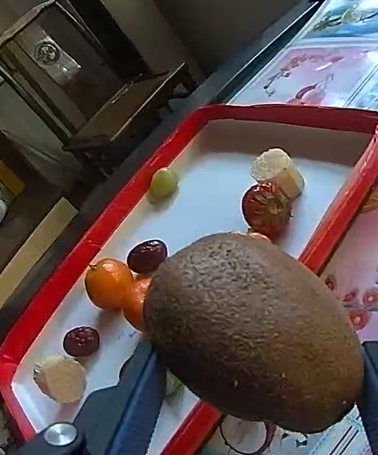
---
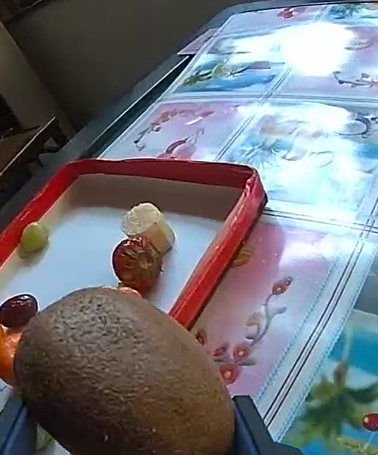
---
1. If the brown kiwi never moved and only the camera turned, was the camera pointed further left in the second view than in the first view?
no
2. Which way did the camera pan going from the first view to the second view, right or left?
right
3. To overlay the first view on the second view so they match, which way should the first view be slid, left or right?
left
